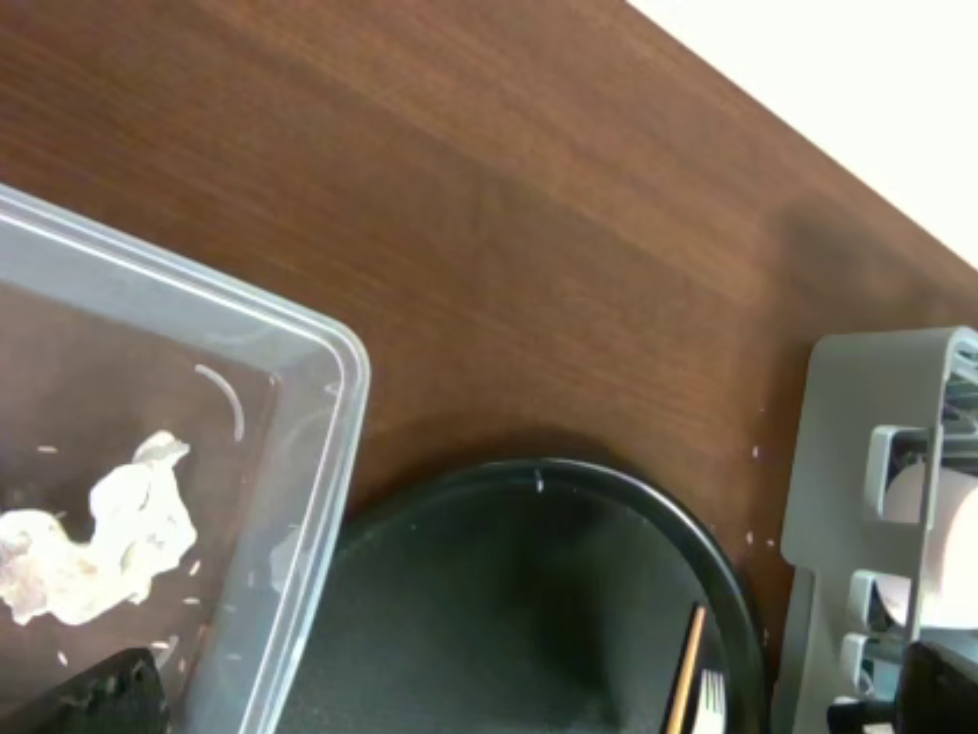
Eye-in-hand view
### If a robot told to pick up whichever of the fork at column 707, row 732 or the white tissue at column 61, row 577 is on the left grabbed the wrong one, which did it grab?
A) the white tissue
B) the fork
B) the fork

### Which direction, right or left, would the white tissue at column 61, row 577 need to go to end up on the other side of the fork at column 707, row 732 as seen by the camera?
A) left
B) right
B) right

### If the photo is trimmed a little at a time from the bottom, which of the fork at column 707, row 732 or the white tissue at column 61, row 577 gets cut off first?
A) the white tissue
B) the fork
B) the fork

